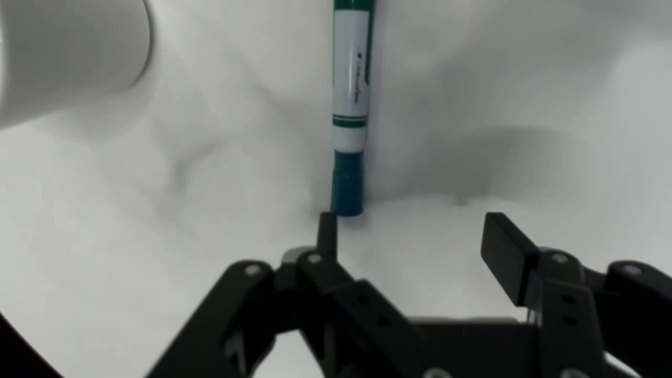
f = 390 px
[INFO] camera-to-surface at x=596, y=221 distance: 18.5 cm
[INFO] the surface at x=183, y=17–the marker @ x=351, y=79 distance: 9.2 cm
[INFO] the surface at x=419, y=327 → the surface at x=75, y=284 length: 28.9 cm
